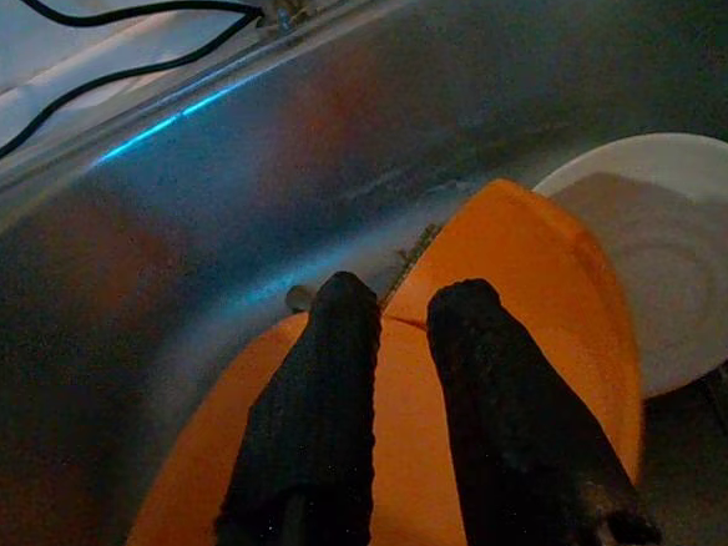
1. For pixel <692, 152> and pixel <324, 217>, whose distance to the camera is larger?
Of the pair pixel <692, 152> and pixel <324, 217>, the one farther out is pixel <324, 217>.
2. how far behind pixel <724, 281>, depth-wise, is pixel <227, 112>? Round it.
The camera's distance to pixel <227, 112> is greater than its distance to pixel <724, 281> by 0.10 meters.
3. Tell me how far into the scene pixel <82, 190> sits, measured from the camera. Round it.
Pixel <82, 190> is at a depth of 0.34 meters.
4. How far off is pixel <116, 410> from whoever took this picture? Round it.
From the viewpoint of this photo, pixel <116, 410> is 0.36 meters away.
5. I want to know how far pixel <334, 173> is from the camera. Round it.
Pixel <334, 173> sits 0.39 meters from the camera.
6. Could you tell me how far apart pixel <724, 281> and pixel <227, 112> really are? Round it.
The 3D distance between pixel <724, 281> and pixel <227, 112> comes to 0.31 meters.
